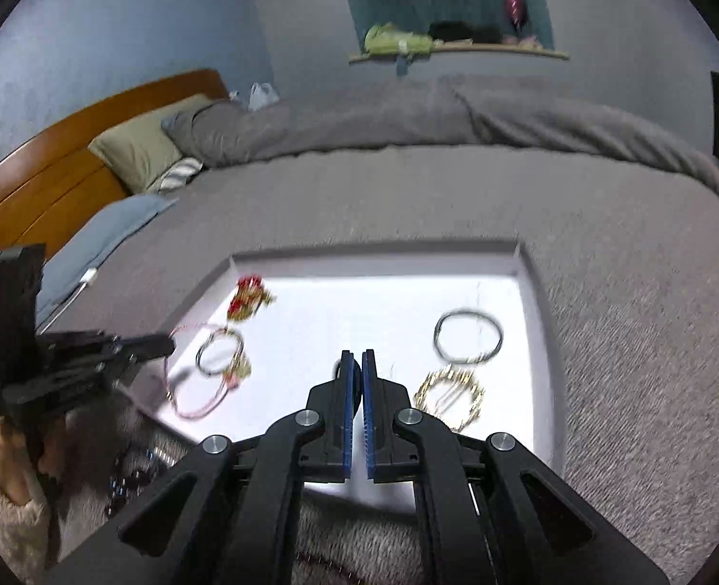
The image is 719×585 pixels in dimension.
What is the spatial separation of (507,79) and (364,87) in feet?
1.949

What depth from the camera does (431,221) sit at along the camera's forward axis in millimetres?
327

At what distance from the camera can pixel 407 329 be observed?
0.209m

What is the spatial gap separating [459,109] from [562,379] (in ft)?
2.045

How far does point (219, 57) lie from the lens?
132.5 centimetres

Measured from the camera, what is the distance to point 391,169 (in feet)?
1.629

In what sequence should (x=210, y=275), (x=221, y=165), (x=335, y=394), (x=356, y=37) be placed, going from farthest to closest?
(x=356, y=37), (x=221, y=165), (x=210, y=275), (x=335, y=394)

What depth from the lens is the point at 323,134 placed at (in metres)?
0.686

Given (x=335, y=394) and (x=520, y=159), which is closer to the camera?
(x=335, y=394)

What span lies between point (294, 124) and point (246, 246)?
552mm

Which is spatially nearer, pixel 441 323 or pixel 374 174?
pixel 441 323

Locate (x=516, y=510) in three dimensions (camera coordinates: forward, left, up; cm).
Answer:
(4.4, -3.4, -4.7)

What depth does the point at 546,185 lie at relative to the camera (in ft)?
1.136

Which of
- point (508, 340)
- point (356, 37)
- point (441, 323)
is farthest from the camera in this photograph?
point (356, 37)

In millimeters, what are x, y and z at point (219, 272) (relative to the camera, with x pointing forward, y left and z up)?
(293, 150, 21)

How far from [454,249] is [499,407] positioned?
0.422 feet

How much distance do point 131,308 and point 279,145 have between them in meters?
0.623

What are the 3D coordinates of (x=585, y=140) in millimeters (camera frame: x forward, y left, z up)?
(420, -477, 316)

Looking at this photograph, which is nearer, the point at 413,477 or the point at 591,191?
the point at 413,477

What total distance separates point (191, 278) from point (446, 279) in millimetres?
318

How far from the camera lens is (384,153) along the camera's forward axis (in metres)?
0.589

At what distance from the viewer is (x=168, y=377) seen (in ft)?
0.718

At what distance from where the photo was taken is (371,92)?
949 mm
